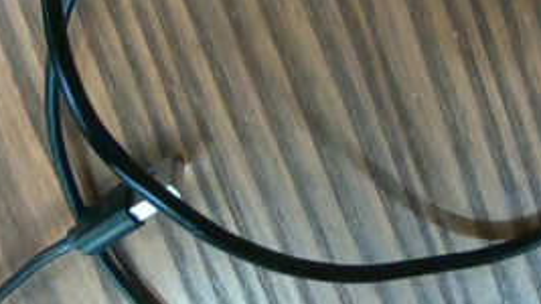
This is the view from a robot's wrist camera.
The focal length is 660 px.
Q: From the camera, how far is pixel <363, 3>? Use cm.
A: Looks like 13.4 cm.
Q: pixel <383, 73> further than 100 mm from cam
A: Yes.
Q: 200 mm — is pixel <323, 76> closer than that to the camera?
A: Yes.
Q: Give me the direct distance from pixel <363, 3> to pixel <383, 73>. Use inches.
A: Close to 0.6 in.
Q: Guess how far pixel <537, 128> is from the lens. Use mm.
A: Pixel <537, 128> sits about 135 mm away.
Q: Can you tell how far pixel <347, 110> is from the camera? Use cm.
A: 14.3 cm.
